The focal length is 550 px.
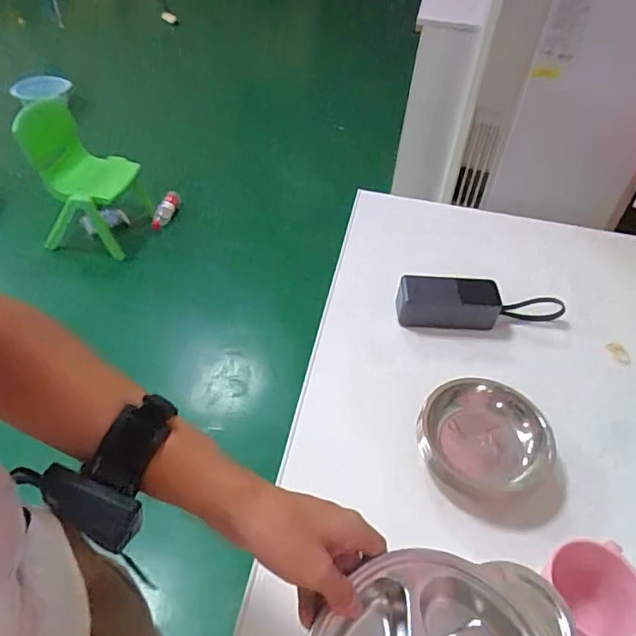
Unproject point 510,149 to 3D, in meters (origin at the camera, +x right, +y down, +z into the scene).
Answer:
(0.457, -0.401, 1.305)

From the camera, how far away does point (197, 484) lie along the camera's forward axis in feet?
1.23

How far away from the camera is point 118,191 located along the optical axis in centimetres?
238.9

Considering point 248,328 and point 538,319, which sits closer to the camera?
point 538,319

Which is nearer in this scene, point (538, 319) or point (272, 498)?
point (272, 498)

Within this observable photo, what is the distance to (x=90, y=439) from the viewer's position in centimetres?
39.6

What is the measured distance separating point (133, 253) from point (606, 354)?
206.4 centimetres

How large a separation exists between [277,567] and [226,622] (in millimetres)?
1089

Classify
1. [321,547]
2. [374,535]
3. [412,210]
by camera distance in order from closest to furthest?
[321,547]
[374,535]
[412,210]

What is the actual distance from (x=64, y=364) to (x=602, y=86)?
1.19 metres

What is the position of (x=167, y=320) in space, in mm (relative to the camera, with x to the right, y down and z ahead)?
(-648, 9, 2356)

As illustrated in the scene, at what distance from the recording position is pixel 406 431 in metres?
0.73

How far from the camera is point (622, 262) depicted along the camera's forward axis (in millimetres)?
891

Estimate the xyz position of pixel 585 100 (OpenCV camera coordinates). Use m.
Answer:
(0.566, -0.461, 1.164)

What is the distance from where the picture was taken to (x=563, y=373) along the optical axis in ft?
2.43

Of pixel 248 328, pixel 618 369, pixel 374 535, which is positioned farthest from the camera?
pixel 248 328

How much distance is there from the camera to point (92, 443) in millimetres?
397

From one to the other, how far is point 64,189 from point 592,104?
2040mm

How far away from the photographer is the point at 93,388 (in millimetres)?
391

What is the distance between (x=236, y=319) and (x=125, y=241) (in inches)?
23.97

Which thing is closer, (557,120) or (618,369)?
(618,369)

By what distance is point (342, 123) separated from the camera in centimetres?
192.6

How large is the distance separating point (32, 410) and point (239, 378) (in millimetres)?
1474
